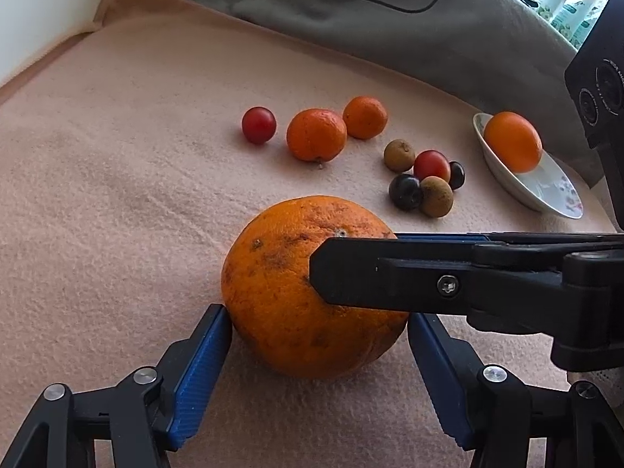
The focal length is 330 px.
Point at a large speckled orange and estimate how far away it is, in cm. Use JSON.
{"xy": [304, 337], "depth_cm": 9.4}
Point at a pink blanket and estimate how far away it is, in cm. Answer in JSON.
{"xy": [62, 239], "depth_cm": 12.0}
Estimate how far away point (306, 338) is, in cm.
9.4
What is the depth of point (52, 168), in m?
0.14
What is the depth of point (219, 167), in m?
0.19
